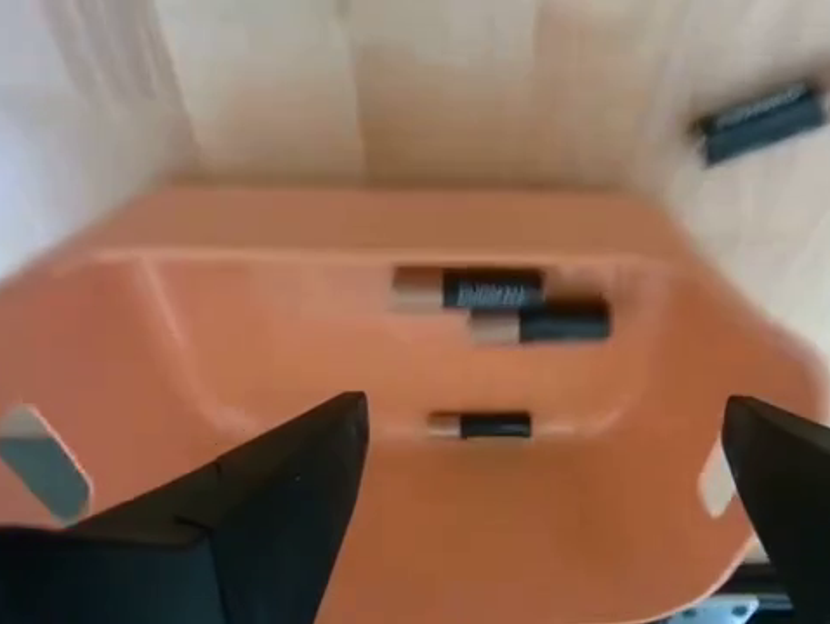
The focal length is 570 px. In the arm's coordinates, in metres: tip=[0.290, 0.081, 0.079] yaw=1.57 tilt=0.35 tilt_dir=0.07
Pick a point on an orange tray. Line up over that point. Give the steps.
Orange tray: at (204, 318)
Spot straight below the gripper: (527, 203)
Error right in the picture ≈ -0.111 m
Error up in the picture ≈ -0.043 m
Picture right, in the arm's axes = (cos(yaw), sin(yaw)) = (cos(1.57), sin(1.57)) = (0.001, 1.000)
Picture up, in the arm's axes = (-sin(yaw), cos(yaw)) = (-1.000, 0.001)
Move = error right · picture right + error up · picture up = -0.111 · (0.001, 1.000) + (-0.043) · (-1.000, 0.001) = (0.043, -0.111) m
Target = tip + move = (0.290, 0.081) + (0.043, -0.111) = (0.333, -0.030) m
Length of the move = √(0.043² + (-0.111)²) = 0.119 m
Lined up before the move (within 0.02 m)? 0.119 ≥ 0.02, so no
